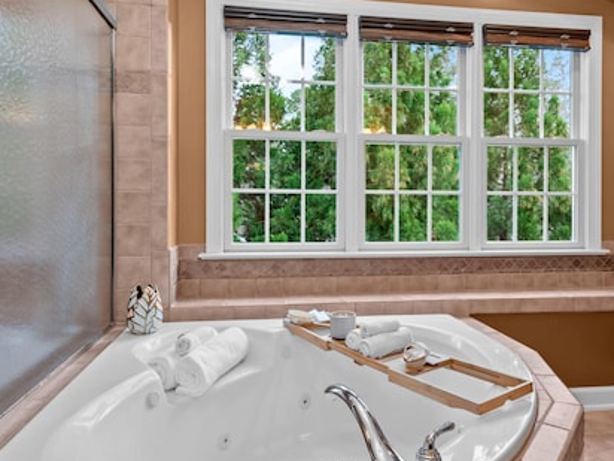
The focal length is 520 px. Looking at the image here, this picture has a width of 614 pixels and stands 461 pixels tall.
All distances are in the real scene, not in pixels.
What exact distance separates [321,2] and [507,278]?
191 cm

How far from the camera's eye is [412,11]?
2.93 metres

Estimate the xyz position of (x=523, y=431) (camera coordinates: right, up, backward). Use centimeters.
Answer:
(51, -47, -123)

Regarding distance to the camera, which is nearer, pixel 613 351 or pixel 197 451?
pixel 197 451

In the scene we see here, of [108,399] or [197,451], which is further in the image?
[197,451]

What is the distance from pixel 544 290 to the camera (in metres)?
3.04

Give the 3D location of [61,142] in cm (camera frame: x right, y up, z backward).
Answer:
(-83, 30, -182)

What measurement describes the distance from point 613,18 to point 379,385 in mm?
2718

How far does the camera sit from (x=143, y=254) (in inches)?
98.5

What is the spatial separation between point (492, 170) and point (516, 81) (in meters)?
0.58

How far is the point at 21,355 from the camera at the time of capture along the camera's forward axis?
152 cm

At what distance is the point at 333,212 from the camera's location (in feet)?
9.99

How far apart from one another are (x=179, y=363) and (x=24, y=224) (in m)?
0.67

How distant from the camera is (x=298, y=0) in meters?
2.86

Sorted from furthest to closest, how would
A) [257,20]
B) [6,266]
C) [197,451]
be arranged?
[257,20] → [197,451] → [6,266]

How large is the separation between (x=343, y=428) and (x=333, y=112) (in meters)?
1.74

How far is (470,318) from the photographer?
2.63 m

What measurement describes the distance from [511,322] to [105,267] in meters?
2.05

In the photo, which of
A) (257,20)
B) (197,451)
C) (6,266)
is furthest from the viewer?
(257,20)

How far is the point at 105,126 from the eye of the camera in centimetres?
234

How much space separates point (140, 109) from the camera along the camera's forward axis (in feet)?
8.15

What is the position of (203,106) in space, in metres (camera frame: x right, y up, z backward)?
(-0.55, 0.67, -2.84)
